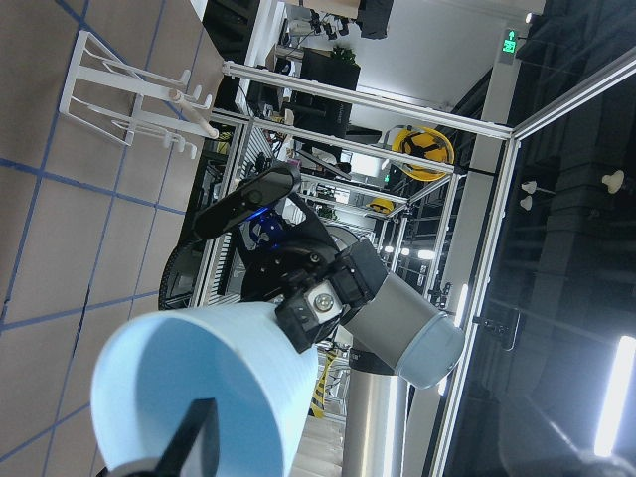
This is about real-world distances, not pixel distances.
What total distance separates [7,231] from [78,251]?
20.3 centimetres

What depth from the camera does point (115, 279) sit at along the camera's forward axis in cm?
103.6

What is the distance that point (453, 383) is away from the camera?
4.430 ft

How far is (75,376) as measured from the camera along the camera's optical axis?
3.119ft

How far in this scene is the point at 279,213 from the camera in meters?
0.35

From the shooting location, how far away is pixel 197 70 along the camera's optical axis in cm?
120.1

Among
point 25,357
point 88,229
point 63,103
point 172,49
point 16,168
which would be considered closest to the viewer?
point 16,168

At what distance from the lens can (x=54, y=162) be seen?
2.349 feet

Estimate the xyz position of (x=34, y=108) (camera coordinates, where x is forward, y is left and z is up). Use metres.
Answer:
(0.642, 0.400, 0.184)

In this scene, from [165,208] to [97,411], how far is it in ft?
3.67

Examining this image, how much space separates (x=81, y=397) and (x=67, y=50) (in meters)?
0.72

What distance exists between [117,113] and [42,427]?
1.996 feet

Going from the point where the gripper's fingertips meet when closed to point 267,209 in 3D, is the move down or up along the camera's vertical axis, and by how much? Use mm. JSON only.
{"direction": "up", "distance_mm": 80}

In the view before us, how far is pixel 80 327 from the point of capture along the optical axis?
0.93m

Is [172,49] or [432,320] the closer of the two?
[432,320]

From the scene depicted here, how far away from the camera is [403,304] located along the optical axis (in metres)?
0.43

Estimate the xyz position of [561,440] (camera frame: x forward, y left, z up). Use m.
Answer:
(0.114, -0.060, -0.050)

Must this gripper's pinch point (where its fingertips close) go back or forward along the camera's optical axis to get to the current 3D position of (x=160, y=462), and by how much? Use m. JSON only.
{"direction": "back", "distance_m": 0.049}

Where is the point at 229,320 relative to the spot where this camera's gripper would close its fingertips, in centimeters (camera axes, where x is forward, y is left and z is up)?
(1.6, 4.7, 2.7)

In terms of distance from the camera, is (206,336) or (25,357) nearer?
(206,336)

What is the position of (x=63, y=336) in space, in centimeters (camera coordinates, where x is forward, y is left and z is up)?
(87.0, 48.7, -18.2)

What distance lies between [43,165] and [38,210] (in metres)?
0.07

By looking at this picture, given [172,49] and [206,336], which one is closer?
[206,336]

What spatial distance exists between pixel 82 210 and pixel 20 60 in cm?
30.0

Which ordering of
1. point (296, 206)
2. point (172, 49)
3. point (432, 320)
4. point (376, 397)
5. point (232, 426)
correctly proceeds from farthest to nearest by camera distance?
point (172, 49) > point (376, 397) > point (432, 320) > point (296, 206) > point (232, 426)

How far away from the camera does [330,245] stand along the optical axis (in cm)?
35.3

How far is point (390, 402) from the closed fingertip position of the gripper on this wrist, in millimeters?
400
